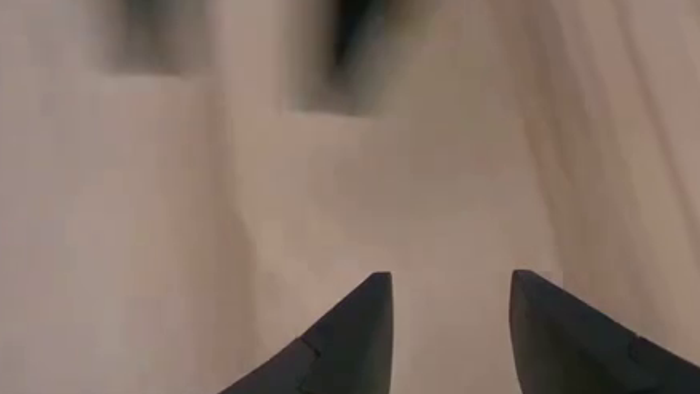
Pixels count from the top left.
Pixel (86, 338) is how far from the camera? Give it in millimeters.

201 mm

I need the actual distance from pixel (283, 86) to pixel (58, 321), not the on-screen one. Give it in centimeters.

12.4 cm

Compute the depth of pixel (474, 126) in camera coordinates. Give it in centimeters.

19.9 cm

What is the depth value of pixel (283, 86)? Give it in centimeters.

21.7 cm

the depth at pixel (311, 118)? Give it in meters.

0.211 m

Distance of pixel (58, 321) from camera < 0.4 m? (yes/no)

yes

